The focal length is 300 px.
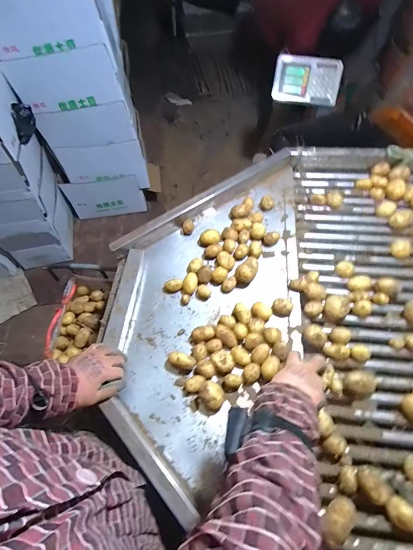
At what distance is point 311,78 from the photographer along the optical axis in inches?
45.15

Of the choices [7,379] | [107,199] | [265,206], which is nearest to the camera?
[7,379]

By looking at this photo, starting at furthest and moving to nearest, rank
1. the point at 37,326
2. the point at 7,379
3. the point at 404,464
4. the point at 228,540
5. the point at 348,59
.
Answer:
the point at 348,59, the point at 37,326, the point at 404,464, the point at 7,379, the point at 228,540

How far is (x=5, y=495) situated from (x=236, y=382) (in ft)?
1.396

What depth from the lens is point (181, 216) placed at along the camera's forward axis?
29.73 inches

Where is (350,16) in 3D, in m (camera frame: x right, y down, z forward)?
(0.590, -1.055, 1.219)

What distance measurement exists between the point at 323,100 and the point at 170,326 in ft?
3.590

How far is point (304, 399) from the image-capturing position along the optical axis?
0.412 m

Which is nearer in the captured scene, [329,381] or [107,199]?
[329,381]

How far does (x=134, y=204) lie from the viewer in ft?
5.410

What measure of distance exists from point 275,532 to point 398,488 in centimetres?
35.2

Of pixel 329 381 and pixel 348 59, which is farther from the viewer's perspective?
pixel 348 59

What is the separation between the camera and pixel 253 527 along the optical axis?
254 mm

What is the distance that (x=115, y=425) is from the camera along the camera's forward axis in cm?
51.5

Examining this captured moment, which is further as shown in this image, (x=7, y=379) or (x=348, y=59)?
(x=348, y=59)

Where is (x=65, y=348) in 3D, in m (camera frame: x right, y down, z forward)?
(-0.369, 0.191, 0.778)

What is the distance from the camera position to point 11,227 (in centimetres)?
124.1

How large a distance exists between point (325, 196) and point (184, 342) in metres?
0.511

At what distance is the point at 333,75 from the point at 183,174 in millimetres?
947

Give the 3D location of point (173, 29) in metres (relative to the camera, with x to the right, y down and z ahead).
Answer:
(-0.250, -1.856, 2.258)

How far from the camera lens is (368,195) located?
0.780m

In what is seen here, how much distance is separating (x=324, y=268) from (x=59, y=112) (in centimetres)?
114.4

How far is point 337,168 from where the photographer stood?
2.740 feet
